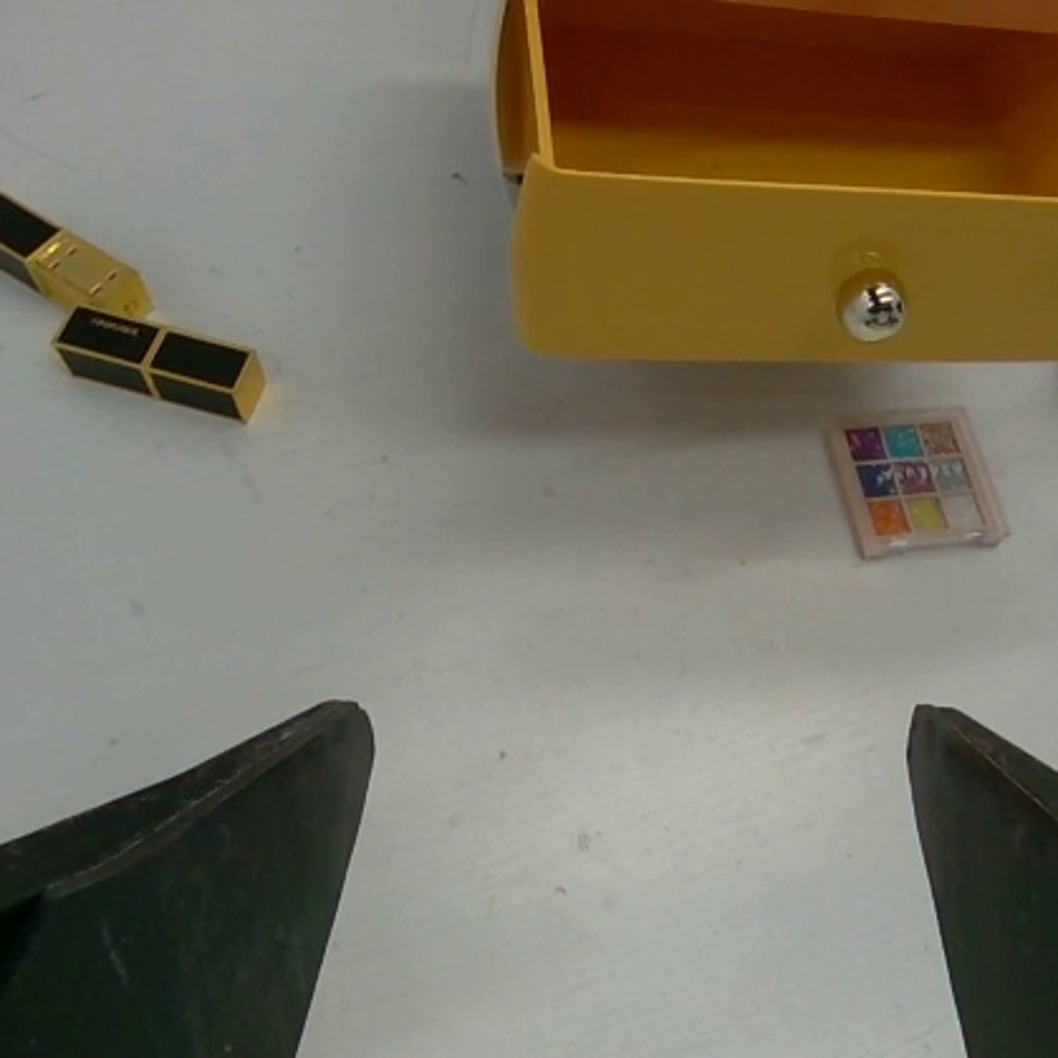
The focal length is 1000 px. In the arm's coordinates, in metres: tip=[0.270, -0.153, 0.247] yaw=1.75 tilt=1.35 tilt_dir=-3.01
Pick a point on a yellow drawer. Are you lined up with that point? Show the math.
Yellow drawer: pixel (983, 145)
Spot straight below the gripper: (526, 945)
Gap right in the image ~ 0.162 m
Gap up in the image ~ 0.311 m
Image right, in the arm's axes = (cos(yaw), sin(yaw)) = (cos(1.75), sin(1.75)) = (-0.178, 0.984)
Image up, in the arm's axes = (-sin(yaw), cos(yaw)) = (-0.984, -0.178)
Move = gap right * image right + gap up * image up = 0.162 * (-0.178, 0.984) + 0.311 * (-0.984, -0.178) = (-0.335, 0.104) m
New position = tip + move = (0.270, -0.153) + (-0.335, 0.104) = (-0.065, -0.049) m
Length of the move = sqrt((-0.335)**2 + 0.104**2) = 0.351 m
Lined up (within 0.02 m)? 0.351 >= 0.02, so no
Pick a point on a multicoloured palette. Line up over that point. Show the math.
Multicoloured palette: pixel (917, 486)
Spot straight below the gripper: (526, 945)
Gap right in the image ~ 0.164 m
Gap up in the image ~ 0.206 m
Image right, in the arm's axes = (cos(yaw), sin(yaw)) = (cos(1.75), sin(1.75)) = (-0.178, 0.984)
Image up, in the arm's axes = (-sin(yaw), cos(yaw)) = (-0.984, -0.178)
Move = gap right * image right + gap up * image up = 0.164 * (-0.178, 0.984) + 0.206 * (-0.984, -0.178) = (-0.232, 0.125) m
New position = tip + move = (0.270, -0.153) + (-0.232, 0.125) = (0.038, -0.028) m
Length of the move = sqrt((-0.232)**2 + 0.125**2) = 0.264 m
Lined up before the move (within 0.02 m)? 0.264 >= 0.02, so no
